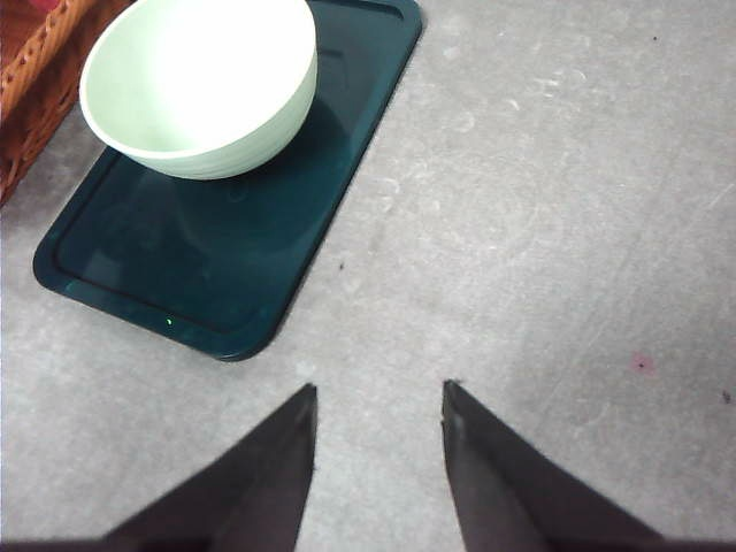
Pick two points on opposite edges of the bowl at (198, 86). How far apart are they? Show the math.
Physical span ~ 12.7 cm
Edge pixels: (79, 89), (314, 89)
Apparent span = 314 - 79 = 235 px
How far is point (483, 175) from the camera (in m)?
0.300
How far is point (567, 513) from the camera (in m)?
0.072
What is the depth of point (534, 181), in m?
0.294
